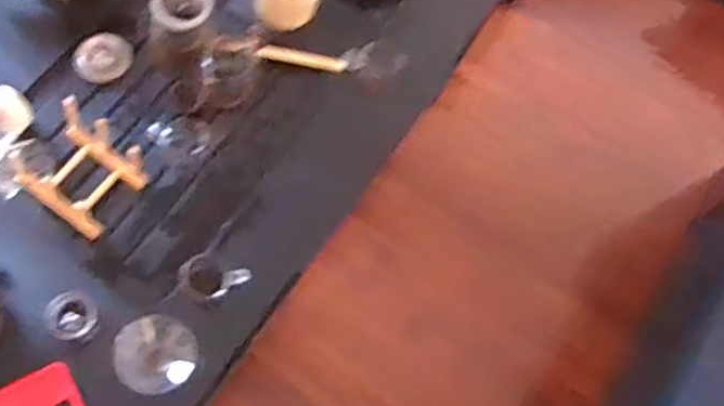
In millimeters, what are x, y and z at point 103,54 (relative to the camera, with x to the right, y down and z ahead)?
(-397, -227, 1019)

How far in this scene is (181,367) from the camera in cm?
85.3

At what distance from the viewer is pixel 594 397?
1.817 meters

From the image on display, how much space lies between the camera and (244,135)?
100.6cm

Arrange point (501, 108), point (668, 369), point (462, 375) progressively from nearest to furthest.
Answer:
point (668, 369) → point (462, 375) → point (501, 108)

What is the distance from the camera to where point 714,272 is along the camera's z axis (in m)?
1.686

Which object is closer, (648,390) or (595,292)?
(648,390)

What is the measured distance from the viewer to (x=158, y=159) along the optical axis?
0.983 meters

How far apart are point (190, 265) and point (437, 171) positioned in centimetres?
135.0

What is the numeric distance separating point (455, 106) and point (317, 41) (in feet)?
3.492

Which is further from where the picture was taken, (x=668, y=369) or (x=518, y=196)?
(x=518, y=196)

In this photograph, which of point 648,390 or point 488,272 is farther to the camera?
point 488,272

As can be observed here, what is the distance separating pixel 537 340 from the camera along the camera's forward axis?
6.412 feet

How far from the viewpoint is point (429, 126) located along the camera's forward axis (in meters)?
2.171

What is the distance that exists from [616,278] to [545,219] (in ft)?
0.804

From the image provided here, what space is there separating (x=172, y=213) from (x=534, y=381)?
1.240 meters

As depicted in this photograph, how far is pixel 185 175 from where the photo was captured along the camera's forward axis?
38.82 inches

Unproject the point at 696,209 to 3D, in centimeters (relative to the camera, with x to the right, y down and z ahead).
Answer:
(79.4, 1.4, 190.4)

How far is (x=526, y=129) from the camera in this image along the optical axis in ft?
7.001

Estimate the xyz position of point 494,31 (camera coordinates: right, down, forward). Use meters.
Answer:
(0.364, -0.497, 2.129)

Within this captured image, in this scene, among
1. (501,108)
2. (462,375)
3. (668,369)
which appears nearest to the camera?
(668,369)

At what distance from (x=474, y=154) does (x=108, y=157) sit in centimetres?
137.6

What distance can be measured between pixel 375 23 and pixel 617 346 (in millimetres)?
1106
